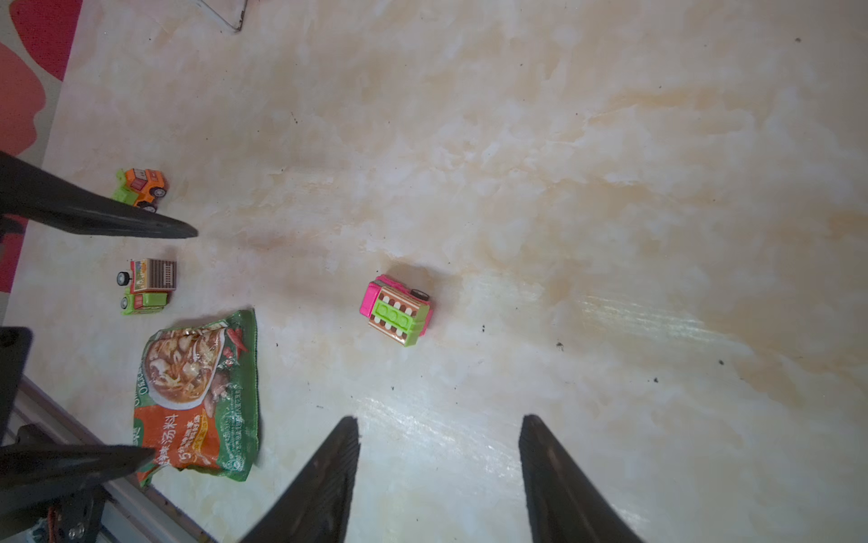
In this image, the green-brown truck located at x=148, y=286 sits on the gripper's left.
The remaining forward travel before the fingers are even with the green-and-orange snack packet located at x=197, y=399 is 123 millimeters.
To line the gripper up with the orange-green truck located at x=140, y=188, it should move 312 millimeters to the left and 4 millimeters up.
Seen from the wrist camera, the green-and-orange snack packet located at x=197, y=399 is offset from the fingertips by 206 millimeters to the left.
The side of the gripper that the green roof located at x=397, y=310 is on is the left.
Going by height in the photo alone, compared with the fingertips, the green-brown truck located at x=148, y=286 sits higher.
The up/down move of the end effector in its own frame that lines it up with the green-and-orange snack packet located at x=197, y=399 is 133 millimeters down.
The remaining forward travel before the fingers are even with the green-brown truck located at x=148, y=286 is 189 millimeters.
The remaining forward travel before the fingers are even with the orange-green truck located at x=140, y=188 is 261 millimeters.
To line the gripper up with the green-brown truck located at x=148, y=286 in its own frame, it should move 274 millimeters to the left and 66 millimeters down.
